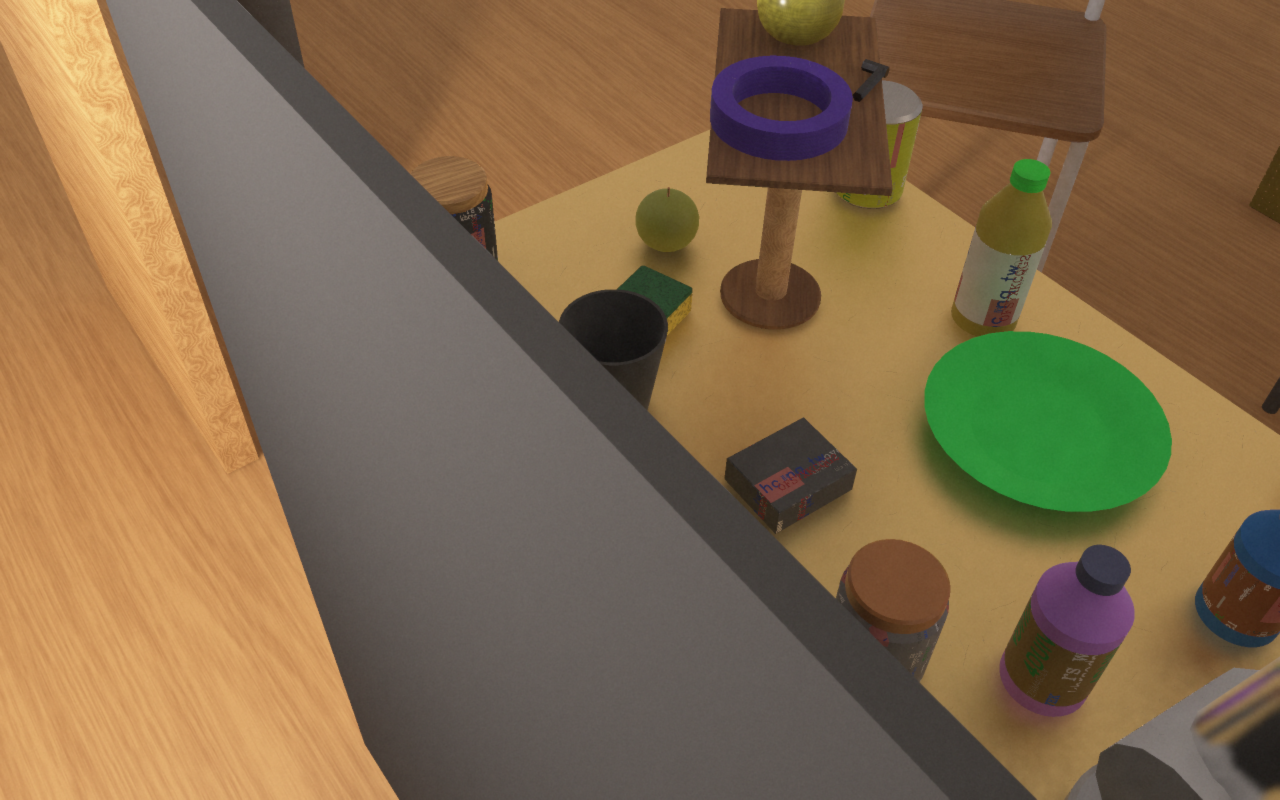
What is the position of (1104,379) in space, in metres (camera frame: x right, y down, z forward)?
(0.407, -0.018, 1.001)

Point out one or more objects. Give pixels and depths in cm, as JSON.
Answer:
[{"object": "cup", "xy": [621, 336], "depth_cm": 98.1}, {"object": "plate", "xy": [1048, 421], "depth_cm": 98.1}]

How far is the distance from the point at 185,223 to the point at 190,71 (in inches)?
11.03

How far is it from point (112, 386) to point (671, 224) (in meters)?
1.452

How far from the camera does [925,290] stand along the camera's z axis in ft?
3.604

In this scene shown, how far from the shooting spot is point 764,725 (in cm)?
40.9

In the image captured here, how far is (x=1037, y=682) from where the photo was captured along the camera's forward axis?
30.57 inches

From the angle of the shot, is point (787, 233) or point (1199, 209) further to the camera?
point (1199, 209)

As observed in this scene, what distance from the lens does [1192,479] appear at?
0.945 meters

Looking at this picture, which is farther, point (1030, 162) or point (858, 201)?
point (858, 201)

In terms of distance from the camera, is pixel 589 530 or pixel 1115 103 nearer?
pixel 589 530

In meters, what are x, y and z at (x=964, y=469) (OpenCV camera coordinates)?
(0.261, 0.056, 0.918)

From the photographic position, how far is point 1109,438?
969mm

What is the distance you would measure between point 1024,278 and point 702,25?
223.8cm

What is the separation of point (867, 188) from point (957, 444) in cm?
24.1

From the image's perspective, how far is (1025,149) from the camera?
269.1 cm

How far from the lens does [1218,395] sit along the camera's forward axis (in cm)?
101.1

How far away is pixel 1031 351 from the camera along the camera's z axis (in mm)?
1022
